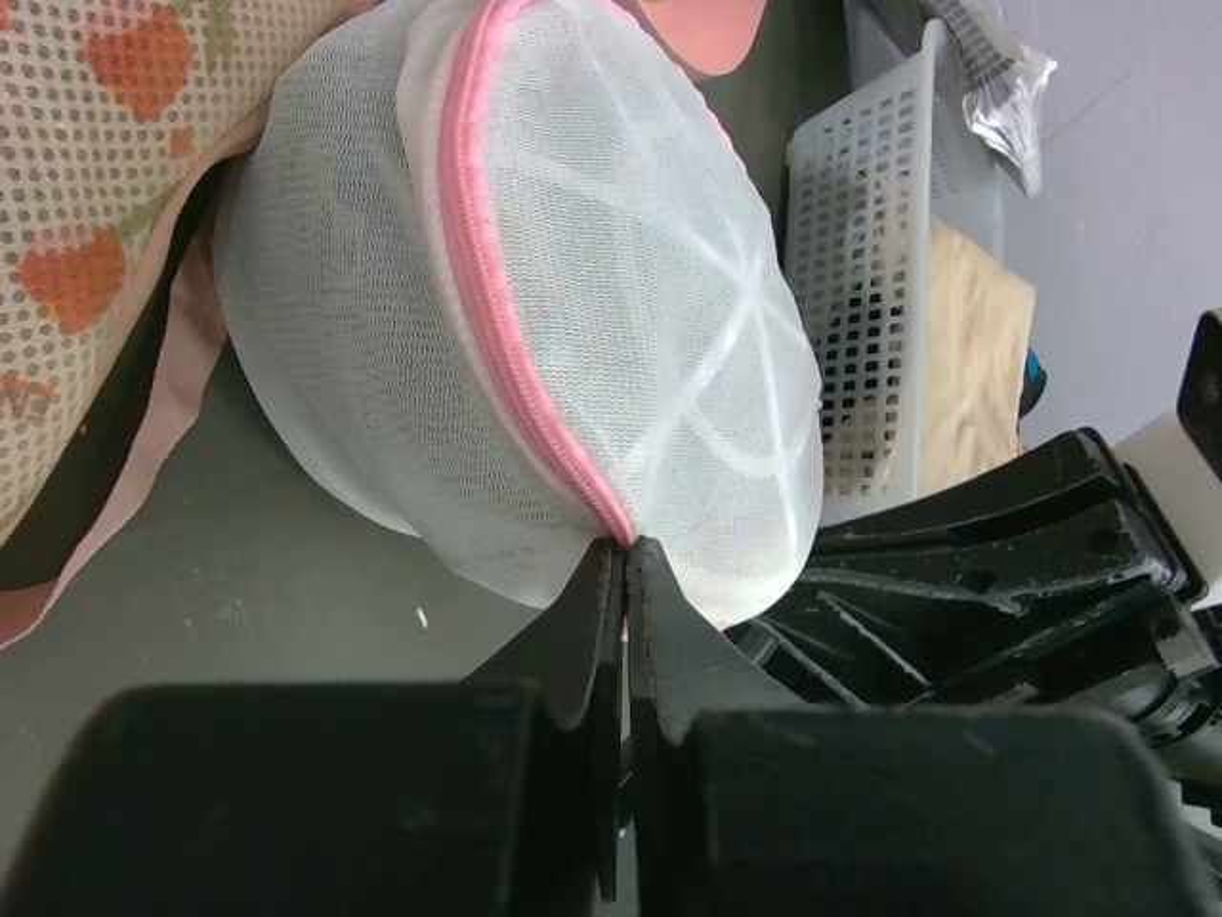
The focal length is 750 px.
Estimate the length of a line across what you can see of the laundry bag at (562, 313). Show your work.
Real size ≈ 14.8 cm
Opposite edges: (226, 313), (797, 313)
Size in pixels = 797 - 226 = 571 px
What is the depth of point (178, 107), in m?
0.150
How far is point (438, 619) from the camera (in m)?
0.273
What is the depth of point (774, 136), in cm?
50.4
